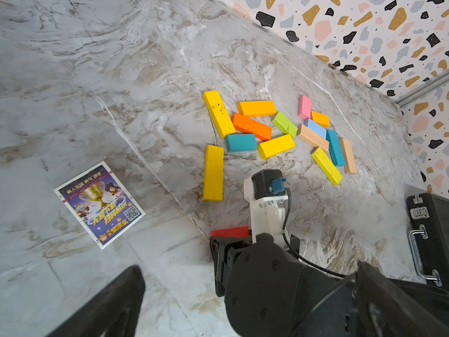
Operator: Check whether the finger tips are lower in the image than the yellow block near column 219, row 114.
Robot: yes
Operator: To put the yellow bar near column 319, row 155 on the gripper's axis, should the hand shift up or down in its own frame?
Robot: down
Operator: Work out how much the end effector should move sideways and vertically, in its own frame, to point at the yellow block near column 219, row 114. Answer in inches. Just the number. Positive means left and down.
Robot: (2.2, 1.4)
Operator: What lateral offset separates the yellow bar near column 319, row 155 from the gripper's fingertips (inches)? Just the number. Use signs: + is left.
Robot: -6.5
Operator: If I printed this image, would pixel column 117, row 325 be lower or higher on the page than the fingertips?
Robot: lower
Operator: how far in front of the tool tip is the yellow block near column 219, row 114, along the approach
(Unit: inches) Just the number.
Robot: 13.1
